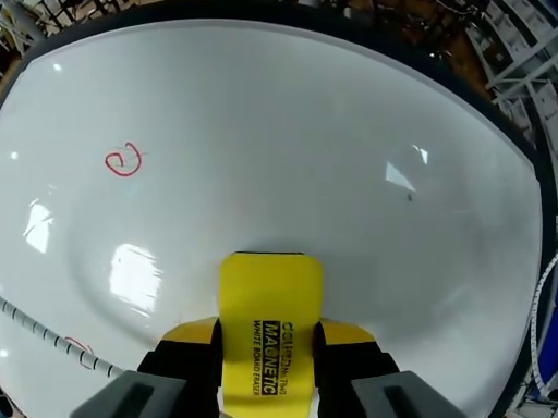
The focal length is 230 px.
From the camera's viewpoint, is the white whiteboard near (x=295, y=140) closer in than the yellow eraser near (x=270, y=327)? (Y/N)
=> N
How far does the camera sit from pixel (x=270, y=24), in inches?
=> 6.4 inches
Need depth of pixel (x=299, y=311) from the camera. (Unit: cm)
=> 9.6 centimetres
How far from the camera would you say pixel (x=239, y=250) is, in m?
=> 0.129 metres
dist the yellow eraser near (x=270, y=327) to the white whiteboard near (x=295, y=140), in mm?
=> 110 millimetres
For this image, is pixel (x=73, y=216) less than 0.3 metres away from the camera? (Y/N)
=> Y
